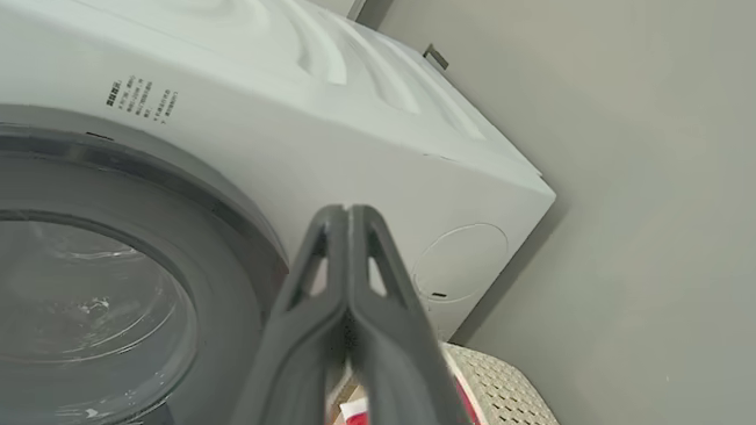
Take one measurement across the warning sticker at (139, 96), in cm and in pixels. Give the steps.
Physical size ≈ 4.6 cm
Opposite edges: (111, 87), (174, 108)
Size in pixels = √((174 - 111)² + (108 - 87)²) = 66 px
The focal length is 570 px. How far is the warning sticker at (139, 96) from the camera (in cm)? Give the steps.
Distance from the camera = focal length × physical size / size in pixels = 570 × 4.6 / 66 = 39.7 cm
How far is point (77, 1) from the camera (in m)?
0.40
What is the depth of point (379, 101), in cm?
55.6
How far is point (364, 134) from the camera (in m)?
0.47
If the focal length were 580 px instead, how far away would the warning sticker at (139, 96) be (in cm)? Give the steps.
Distance from the camera = focal length × physical size / size in pixels = 580 × 4.6 / 66 = 40.4 cm
